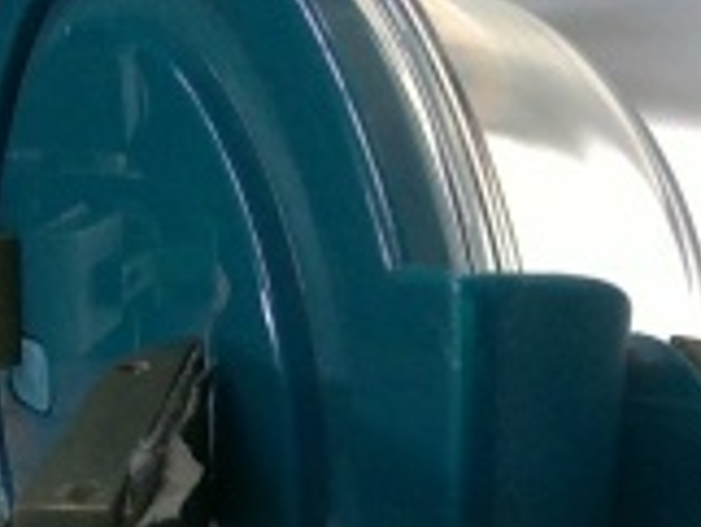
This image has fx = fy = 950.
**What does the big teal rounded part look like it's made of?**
Glossy hard plastic, by the look of it

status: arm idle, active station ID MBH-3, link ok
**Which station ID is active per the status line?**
MBH-3

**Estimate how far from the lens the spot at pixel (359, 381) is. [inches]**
3.2

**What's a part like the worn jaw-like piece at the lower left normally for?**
Probably gripping and holding objects

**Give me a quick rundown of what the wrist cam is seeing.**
A close-up of a glossy teal object with a rounded face and a clear curved section behind it on the right. A worn, dull metallic-looking piece, probably part of the gripper, pokes in at the lower left. The background at upper right is bright and blurry.

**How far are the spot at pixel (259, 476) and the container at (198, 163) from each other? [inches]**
1.3

